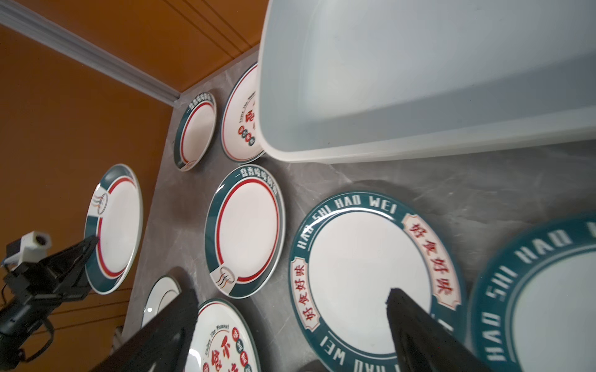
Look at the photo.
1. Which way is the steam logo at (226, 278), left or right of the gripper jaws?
Left
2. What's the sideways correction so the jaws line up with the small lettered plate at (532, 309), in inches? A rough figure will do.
Right by 7 inches
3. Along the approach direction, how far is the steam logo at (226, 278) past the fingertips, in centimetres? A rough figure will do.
19 centimetres
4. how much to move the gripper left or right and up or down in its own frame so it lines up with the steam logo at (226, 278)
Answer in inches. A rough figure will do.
Left by 4 inches, down by 8 inches
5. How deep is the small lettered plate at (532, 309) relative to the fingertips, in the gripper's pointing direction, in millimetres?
34 millimetres
